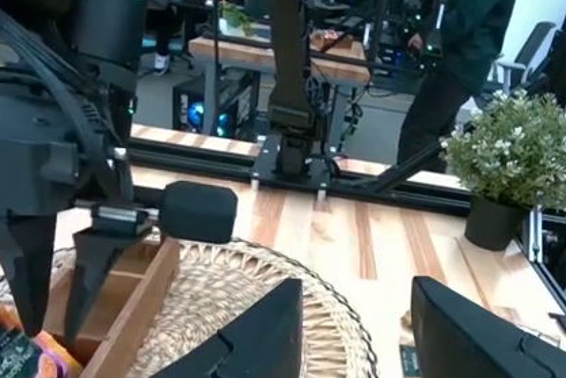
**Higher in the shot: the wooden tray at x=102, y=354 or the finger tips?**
In the shot, the finger tips appear higher than the wooden tray at x=102, y=354.

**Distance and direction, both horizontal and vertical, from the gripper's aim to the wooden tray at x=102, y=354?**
16.5 cm left and 13.8 cm down in the end effector's frame.

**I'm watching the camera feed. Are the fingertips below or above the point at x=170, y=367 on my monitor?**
The fingertips appear above the point at x=170, y=367 in the image.

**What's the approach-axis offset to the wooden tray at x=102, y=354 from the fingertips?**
Still 16.2 cm.

